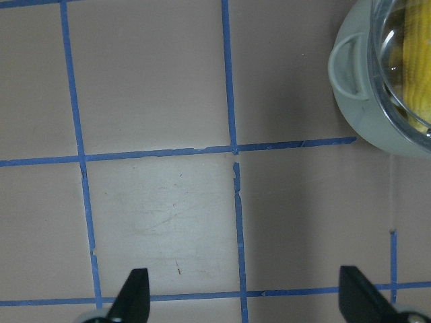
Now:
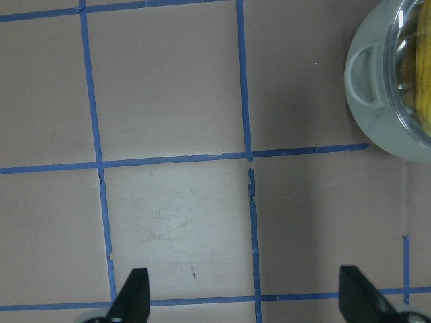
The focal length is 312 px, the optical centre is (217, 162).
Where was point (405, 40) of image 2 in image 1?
[392, 30]
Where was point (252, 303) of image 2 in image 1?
[238, 299]
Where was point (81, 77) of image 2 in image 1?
[61, 68]
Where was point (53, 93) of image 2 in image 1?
[33, 84]
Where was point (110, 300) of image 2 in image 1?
[94, 296]
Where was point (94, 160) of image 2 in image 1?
[76, 154]
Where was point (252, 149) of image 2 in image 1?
[238, 143]
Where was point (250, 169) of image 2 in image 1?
[235, 164]
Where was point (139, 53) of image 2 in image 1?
[120, 43]
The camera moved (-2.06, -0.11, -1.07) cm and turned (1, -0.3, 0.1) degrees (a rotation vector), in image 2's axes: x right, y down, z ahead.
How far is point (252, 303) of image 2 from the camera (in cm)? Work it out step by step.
In image 1: (238, 299)
Lens distortion: small
Without the rotation = (238, 299) rotated by (-1, 0.3, -0.1) degrees = (240, 306)
Disparity in x = 240 - 252 = -12 px
Pixels from centre = 240 - 217 = 23 px
Depth = (focal length · move right - pixels from centre · move ahead) / disparity = (312 · (-2.06) - 23 · (-1.07)) / (-12) = (-642.72 - (-24.61)) / (-12) = -618.11 / (-12) = 51.5 cm
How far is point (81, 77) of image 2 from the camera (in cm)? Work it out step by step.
In image 1: (61, 68)
Lens distortion: small
Without the rotation = (61, 68) rotated by (-1, 0.3, -0.1) degrees = (64, 74)
Disparity in x = 64 - 81 = -17 px
Pixels from centre = 64 - 217 = -153 px
Depth = (focal length · move right - pixels from centre · move ahead) / disparity = (312 · (-2.06) - (-153) · (-1.07)) / (-17) = (-642.72 - 163.71) / (-17) = -806.43 / (-17) = 47.4 cm
